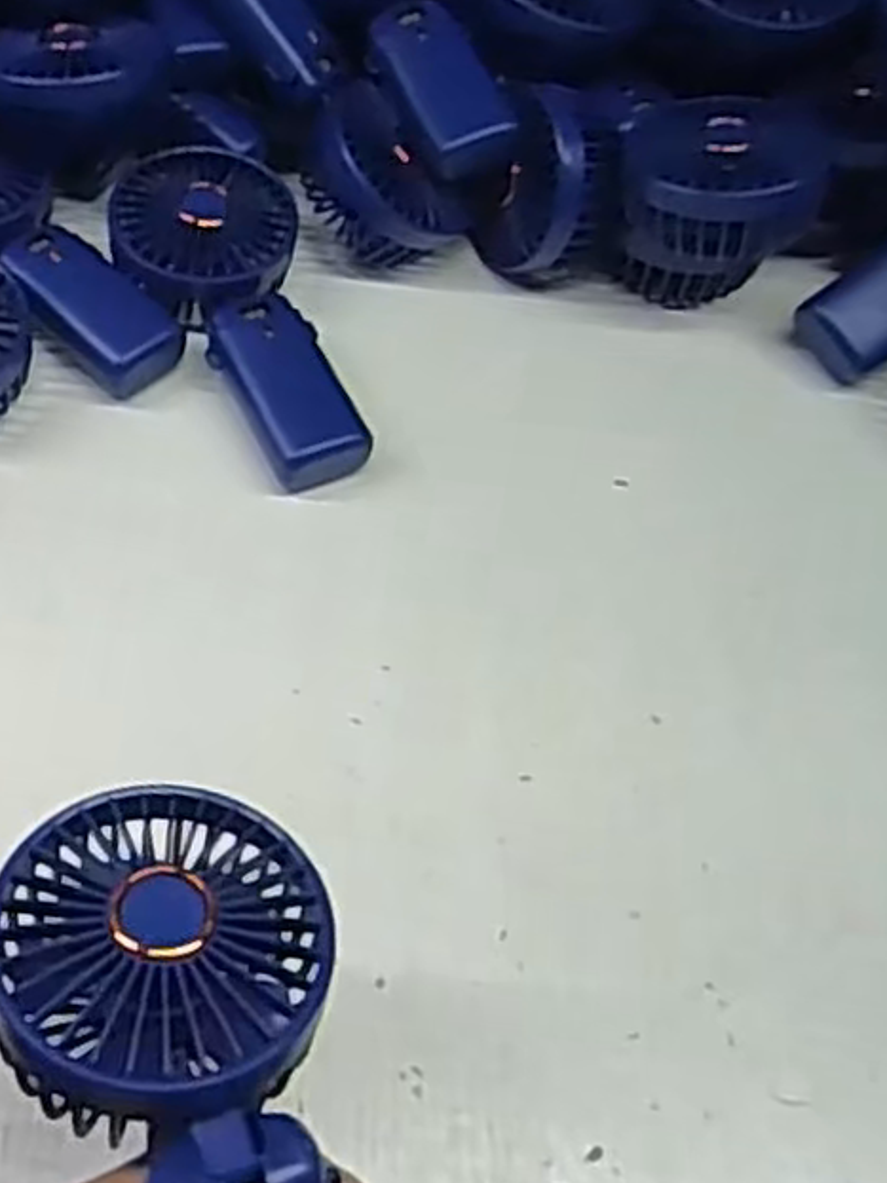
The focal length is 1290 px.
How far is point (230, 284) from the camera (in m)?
0.567
